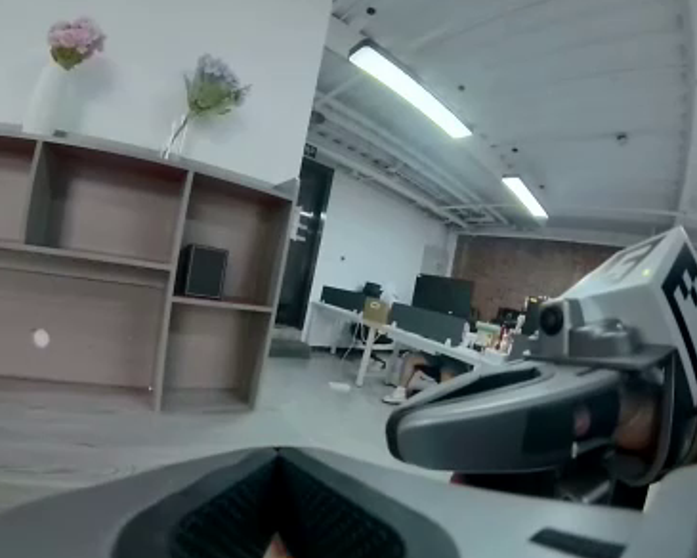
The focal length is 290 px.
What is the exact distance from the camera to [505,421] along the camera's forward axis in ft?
0.338

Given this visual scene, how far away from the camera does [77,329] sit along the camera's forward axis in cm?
47.0

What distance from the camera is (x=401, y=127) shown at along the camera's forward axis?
301.2 cm

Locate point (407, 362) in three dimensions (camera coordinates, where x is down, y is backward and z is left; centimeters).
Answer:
(84.6, -296.3, -63.1)

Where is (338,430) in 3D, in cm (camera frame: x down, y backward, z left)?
(113.5, -200.6, 3.4)

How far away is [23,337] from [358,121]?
3.167 m

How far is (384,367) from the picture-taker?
159.79 inches

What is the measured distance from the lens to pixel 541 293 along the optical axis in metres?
4.640

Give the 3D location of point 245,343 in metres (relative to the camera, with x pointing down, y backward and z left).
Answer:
(0.176, -0.742, 0.280)

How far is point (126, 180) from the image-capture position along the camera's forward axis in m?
0.525

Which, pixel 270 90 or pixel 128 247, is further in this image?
pixel 270 90

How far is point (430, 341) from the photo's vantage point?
254.0 cm

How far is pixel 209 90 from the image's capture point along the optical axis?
1.792 feet

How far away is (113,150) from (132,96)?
24.7 centimetres

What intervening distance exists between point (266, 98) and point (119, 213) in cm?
52.1

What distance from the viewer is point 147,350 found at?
587 mm

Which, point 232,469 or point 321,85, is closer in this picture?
point 232,469

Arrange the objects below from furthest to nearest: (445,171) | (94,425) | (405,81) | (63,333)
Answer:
(445,171) → (405,81) → (63,333) → (94,425)

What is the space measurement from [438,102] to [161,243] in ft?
6.722

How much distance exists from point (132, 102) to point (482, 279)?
18.946ft

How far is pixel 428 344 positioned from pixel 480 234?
148.85 inches

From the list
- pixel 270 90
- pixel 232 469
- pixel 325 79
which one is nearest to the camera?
pixel 232 469
